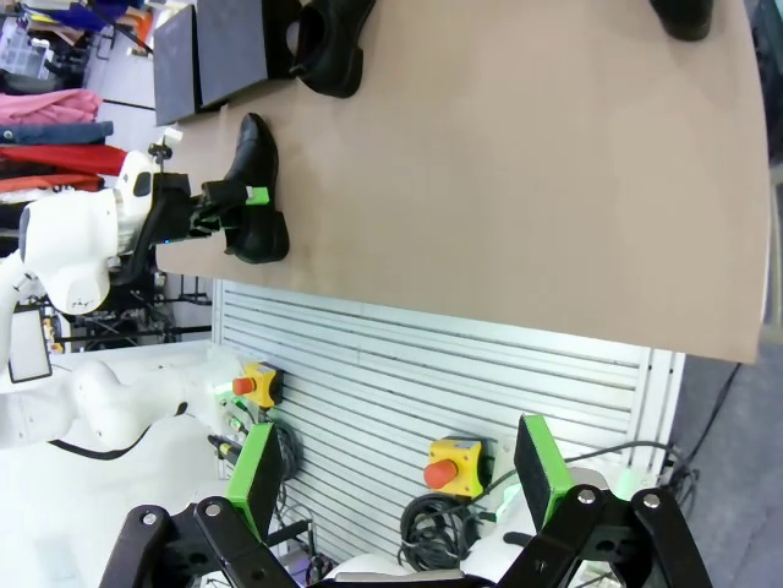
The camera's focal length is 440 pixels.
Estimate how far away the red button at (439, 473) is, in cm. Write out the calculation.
Real span: about 4.9 cm
Edges: (424, 479), (457, 468)
Span in pixels = sqrt((457 - 424)^2 + (479 - 468)^2) = 35 px
Depth = focal length * real span / span in pixels = 440 * 4.9 / 35 = 61.6 cm
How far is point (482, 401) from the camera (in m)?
0.652
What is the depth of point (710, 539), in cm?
100.2
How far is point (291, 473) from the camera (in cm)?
92.1
